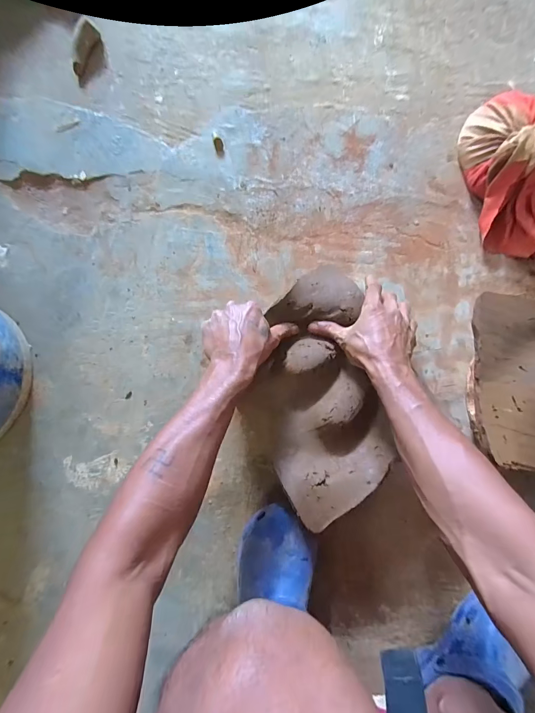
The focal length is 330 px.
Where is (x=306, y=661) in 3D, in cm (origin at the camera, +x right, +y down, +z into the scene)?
(1.7, 13.6, 14.6)

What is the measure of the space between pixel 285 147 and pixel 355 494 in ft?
1.933

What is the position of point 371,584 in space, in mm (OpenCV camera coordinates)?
(164, 361, 518)

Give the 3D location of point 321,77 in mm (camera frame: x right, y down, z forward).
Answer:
(99, -512, 604)

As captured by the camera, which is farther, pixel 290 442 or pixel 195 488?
pixel 290 442

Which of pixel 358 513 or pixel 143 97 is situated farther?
pixel 143 97

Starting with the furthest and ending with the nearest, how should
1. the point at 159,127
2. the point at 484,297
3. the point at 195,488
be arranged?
the point at 159,127 > the point at 484,297 > the point at 195,488

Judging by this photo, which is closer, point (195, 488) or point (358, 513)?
point (195, 488)

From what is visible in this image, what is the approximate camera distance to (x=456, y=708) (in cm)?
39.5

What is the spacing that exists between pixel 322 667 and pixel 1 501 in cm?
59.6

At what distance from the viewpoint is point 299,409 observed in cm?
50.1

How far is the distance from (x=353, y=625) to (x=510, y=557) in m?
0.345

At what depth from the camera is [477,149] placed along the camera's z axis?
0.555 meters

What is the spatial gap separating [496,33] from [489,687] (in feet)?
3.401

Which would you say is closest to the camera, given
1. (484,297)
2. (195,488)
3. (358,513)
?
(195,488)

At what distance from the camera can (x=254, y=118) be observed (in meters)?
0.593

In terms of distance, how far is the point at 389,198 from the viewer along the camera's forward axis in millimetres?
583

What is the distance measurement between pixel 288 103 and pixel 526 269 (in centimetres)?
51.6

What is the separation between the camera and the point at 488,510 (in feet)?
0.967

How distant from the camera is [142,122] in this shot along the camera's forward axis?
1.944 ft

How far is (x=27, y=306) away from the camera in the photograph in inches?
22.06

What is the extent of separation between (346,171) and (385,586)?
2.293ft

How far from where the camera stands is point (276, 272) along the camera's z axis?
0.576 metres
